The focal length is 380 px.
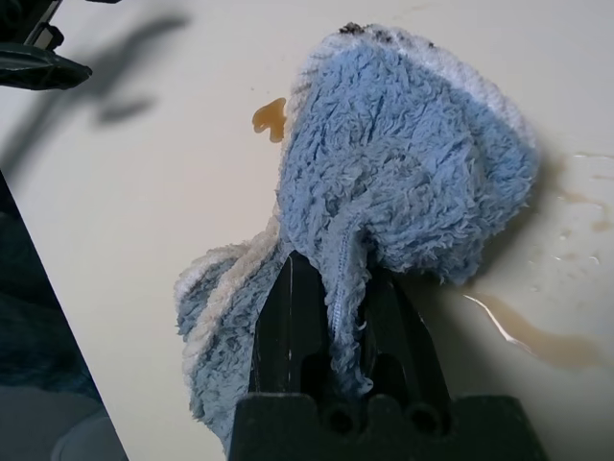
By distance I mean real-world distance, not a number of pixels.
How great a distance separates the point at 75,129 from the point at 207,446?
28.8cm

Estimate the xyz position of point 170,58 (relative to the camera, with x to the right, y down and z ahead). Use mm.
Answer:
(-97, -127, 276)

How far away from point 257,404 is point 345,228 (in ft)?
0.16

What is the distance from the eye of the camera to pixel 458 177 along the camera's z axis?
0.10m

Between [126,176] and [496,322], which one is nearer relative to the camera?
[496,322]

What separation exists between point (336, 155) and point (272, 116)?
0.09m

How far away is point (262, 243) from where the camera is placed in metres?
0.12

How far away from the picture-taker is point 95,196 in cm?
25.6

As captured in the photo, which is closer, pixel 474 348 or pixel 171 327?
pixel 474 348

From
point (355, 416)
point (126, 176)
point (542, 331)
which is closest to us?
point (355, 416)

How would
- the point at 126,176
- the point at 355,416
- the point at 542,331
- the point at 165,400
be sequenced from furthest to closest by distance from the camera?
the point at 126,176 → the point at 165,400 → the point at 542,331 → the point at 355,416

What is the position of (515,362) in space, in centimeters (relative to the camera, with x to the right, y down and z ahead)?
(5.8, 3.6, 10.2)

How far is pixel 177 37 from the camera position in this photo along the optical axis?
0.28m

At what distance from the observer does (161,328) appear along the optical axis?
0.17m

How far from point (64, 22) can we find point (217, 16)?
29.4 centimetres

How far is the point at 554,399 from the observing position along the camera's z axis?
0.10 m

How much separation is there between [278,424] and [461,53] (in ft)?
0.47

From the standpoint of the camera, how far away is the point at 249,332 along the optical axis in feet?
0.37

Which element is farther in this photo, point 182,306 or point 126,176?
point 126,176

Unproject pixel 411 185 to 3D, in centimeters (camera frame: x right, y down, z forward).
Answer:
(2.9, -1.2, 10.1)

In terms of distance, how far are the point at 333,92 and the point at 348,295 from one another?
6.2 cm

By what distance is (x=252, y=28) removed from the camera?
0.23 meters

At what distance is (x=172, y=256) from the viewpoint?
188mm
